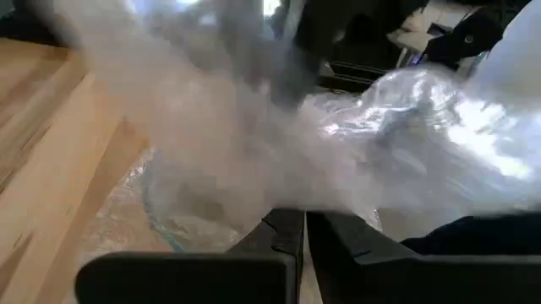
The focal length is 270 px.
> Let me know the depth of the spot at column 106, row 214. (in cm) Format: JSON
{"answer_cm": 19.3}
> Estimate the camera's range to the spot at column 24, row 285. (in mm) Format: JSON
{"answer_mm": 154}
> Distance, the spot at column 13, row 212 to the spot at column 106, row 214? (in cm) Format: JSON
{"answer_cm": 5.6}
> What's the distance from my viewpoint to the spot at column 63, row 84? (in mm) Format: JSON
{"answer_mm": 282}
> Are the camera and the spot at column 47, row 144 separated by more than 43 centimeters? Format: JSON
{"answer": false}
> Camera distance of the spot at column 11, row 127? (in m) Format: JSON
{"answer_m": 0.228}
